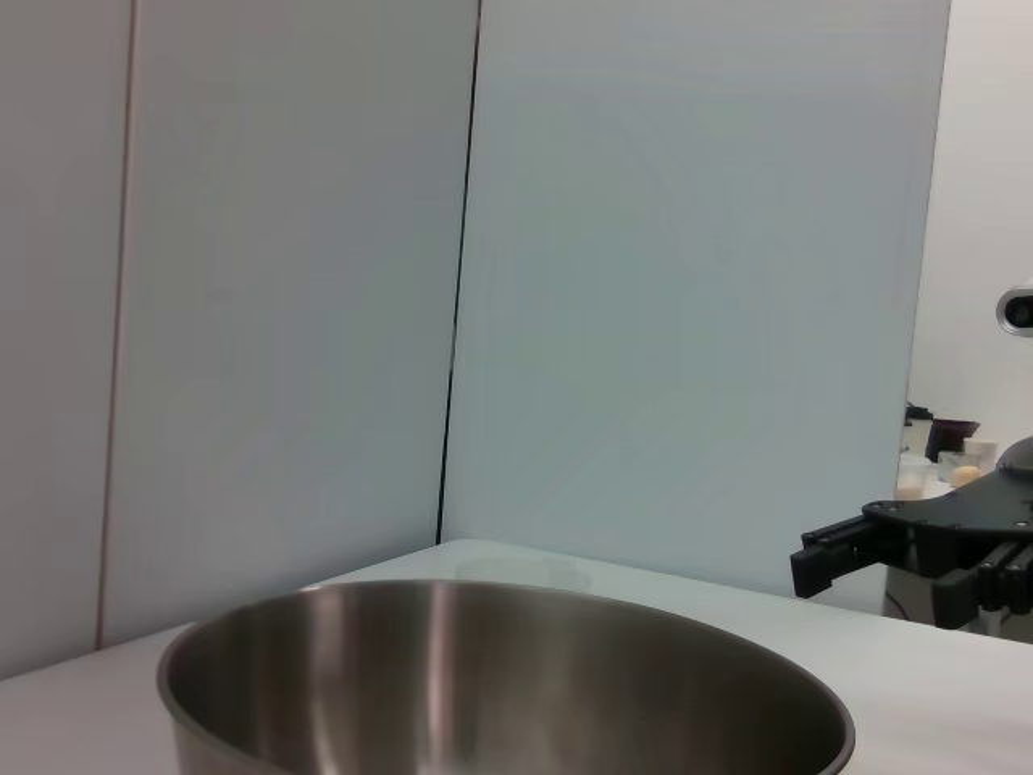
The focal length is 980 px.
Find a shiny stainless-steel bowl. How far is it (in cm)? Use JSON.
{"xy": [375, 677], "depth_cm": 39.3}
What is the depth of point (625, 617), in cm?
40.9
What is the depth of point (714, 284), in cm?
80.7
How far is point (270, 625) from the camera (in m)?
0.37
